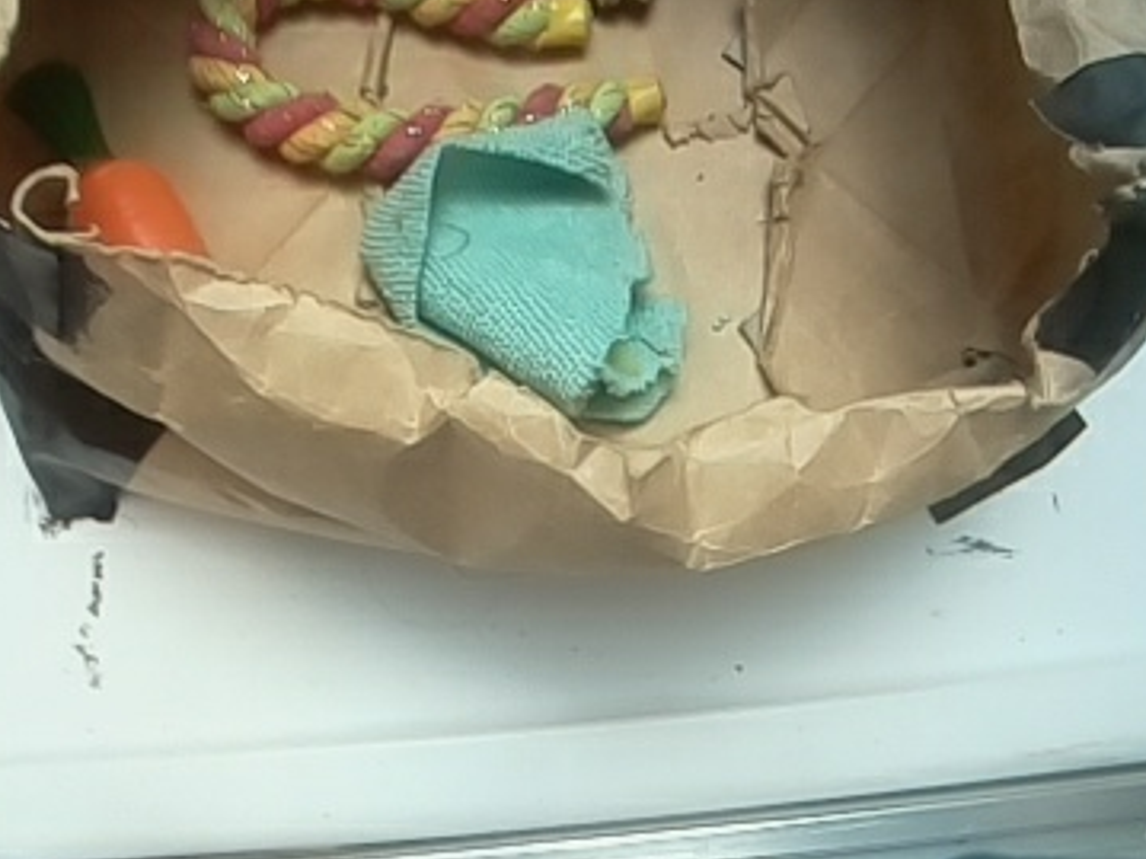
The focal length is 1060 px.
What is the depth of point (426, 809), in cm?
27.2
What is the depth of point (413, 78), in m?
0.284
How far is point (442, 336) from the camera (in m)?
0.257
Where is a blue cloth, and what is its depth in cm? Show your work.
Location: (505, 247)
Endpoints: (435, 328), (640, 238)
Apparent size = √((640 - 435)² + (328 - 238)²) = 224 px
Real size ≈ 5.8 cm
Distance from the camera = focal length × real size / apparent size = 1060 × 5.8 / 224 = 27.4 cm
